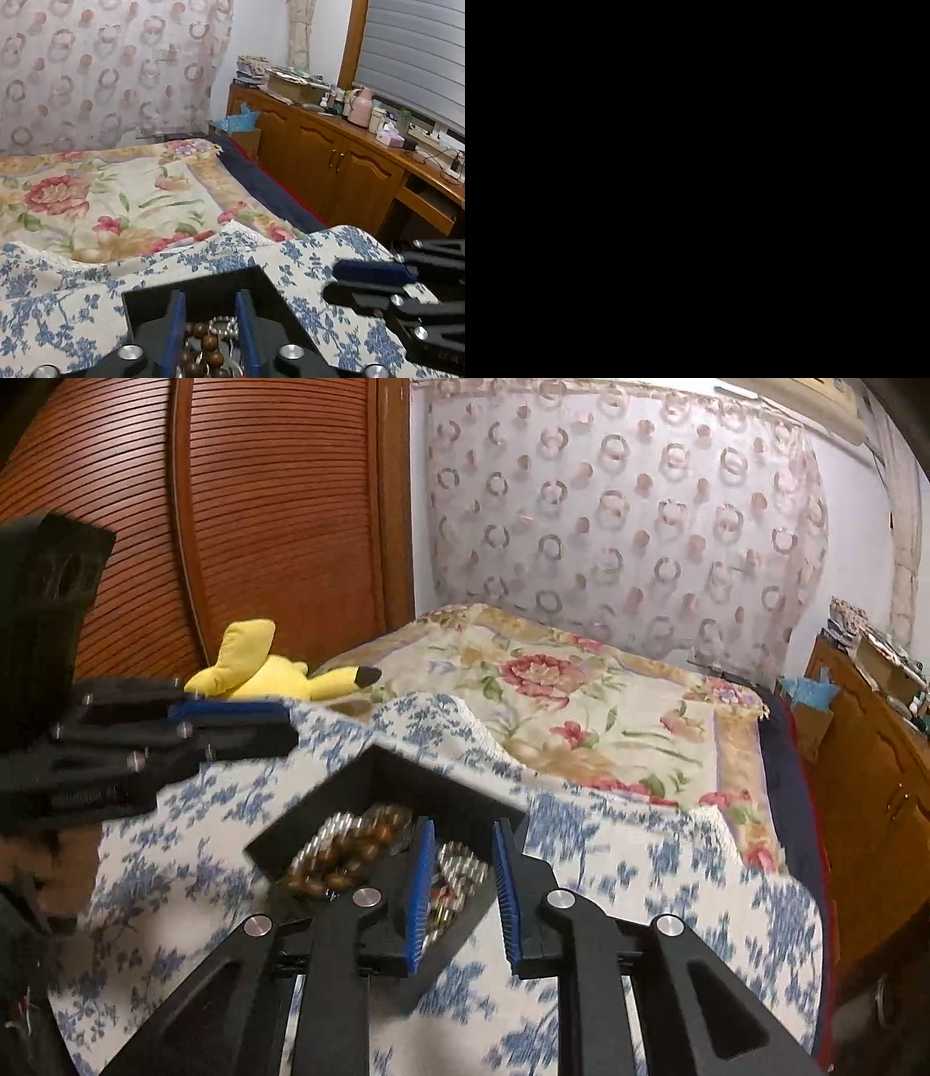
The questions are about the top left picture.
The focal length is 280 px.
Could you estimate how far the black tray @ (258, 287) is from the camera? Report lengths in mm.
252 millimetres
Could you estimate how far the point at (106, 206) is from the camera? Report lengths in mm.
869 millimetres
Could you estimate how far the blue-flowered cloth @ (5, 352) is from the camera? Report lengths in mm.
163 millimetres
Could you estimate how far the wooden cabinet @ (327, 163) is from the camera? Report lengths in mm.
1543 millimetres
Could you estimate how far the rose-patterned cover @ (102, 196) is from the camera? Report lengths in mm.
918 millimetres
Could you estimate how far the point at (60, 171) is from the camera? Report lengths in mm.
1017 millimetres
